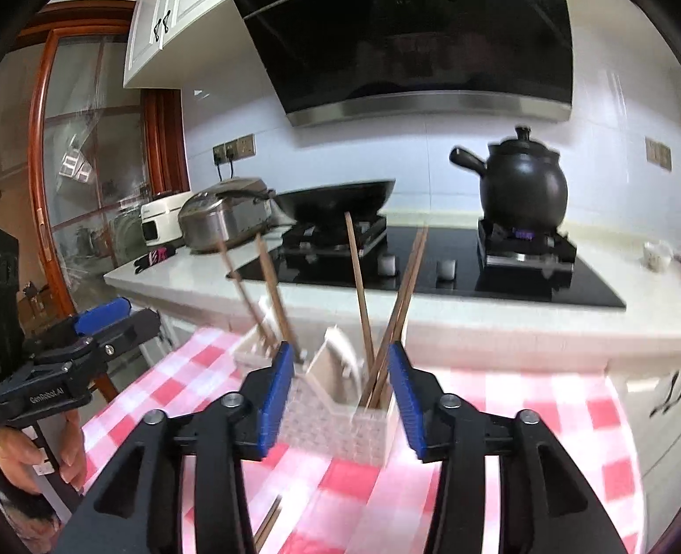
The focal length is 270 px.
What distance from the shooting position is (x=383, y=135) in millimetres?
803

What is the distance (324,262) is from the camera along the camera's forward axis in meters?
0.576

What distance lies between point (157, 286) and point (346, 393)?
0.585 m

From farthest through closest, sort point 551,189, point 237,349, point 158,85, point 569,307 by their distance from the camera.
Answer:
point 158,85
point 551,189
point 569,307
point 237,349

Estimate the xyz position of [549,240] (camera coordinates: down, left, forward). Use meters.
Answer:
(-0.076, -0.422, 0.425)

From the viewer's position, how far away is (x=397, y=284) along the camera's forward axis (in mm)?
436

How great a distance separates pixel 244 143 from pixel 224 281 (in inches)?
29.48

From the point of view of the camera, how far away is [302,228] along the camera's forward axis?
65.4cm

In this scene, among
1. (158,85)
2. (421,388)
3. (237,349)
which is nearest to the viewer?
(421,388)

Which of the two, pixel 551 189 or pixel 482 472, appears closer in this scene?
pixel 482 472

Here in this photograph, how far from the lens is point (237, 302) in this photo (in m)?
0.465

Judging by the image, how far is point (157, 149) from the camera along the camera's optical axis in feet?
3.499

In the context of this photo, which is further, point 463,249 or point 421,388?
point 463,249

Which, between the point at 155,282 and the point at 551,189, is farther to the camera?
the point at 155,282

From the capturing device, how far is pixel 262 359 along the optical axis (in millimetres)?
216

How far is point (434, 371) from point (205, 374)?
0.382 meters

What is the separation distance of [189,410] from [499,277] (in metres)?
0.558

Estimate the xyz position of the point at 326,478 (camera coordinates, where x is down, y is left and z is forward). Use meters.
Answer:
(0.216, 0.016, 0.233)

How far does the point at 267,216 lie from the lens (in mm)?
932

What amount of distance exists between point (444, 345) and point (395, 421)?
13.3 centimetres

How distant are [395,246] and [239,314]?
0.379 meters

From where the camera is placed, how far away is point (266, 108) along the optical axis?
909 mm

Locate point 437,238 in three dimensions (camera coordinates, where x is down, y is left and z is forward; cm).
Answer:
(-9.7, -24.7, 65.6)
